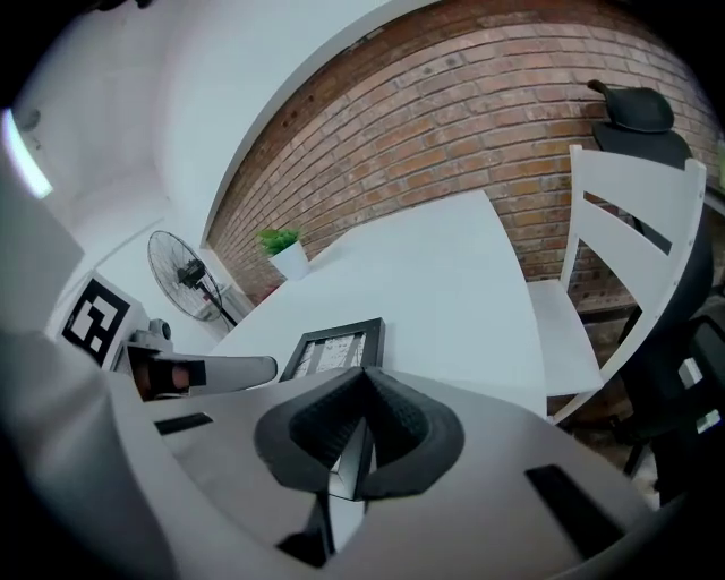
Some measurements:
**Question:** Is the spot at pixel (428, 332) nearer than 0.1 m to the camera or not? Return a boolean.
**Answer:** False

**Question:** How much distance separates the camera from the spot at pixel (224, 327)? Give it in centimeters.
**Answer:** ~185.4 cm

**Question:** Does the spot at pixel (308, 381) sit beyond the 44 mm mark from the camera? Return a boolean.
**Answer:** True

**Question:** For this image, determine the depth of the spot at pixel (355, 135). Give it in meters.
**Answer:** ~0.551 m

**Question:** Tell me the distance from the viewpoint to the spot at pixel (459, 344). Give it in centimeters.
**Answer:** ~13.0 cm

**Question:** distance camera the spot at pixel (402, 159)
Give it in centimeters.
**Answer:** ~54.6 cm

